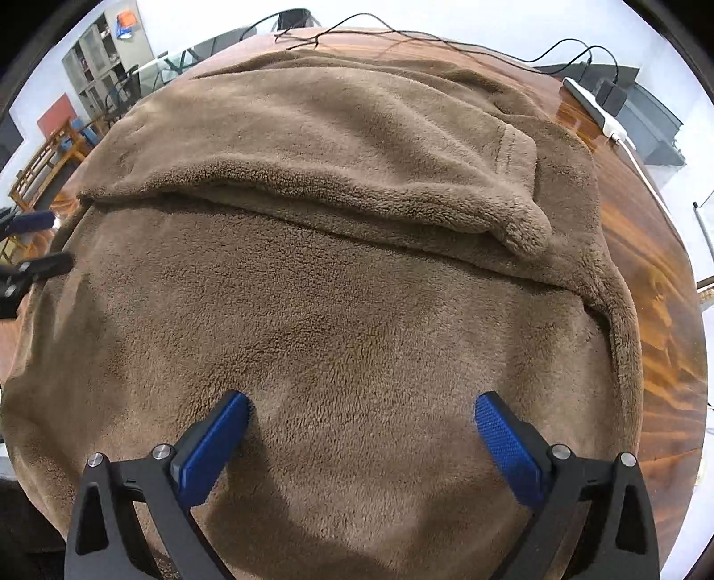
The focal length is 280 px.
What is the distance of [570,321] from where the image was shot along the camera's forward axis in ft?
0.359

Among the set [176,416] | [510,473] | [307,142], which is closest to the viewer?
[510,473]

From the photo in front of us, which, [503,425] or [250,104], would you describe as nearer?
[503,425]

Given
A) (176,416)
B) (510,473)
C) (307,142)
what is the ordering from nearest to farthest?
(510,473), (176,416), (307,142)

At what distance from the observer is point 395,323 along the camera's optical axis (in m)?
0.116

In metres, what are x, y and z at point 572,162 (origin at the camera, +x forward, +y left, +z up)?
(0.136, -0.157, 0.114)

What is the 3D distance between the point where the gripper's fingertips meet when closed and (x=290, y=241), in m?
0.082

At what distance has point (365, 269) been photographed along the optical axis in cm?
12.5

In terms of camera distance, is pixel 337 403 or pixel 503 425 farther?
pixel 337 403

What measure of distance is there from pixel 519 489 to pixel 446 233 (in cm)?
11.0

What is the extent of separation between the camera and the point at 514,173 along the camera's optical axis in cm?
12.6

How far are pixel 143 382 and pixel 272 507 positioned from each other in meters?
0.089

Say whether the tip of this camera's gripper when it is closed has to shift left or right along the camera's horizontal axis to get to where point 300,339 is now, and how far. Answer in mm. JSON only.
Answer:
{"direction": "left", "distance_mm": 27}

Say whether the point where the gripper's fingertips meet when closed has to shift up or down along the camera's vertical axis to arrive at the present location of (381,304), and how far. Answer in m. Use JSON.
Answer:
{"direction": "up", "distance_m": 0.041}

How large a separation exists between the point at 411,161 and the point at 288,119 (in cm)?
8.3

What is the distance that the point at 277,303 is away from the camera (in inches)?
4.70

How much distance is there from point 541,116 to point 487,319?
0.703ft

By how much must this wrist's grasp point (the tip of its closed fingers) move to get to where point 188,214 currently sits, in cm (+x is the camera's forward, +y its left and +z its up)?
(1.0, 10.9, 10.0)

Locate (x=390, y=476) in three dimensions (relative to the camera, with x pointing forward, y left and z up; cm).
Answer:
(9.5, -1.1, -6.4)

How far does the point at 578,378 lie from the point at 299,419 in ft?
0.432

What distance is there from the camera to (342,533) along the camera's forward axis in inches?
3.38

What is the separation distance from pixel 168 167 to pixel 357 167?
12.7 cm

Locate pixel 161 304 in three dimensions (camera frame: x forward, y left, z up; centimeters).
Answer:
(11.9, 10.7, 0.6)

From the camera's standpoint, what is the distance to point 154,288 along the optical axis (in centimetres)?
12.2

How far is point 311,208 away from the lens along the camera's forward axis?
5.07 inches

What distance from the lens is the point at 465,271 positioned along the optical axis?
0.410 feet

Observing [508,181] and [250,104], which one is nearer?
[508,181]
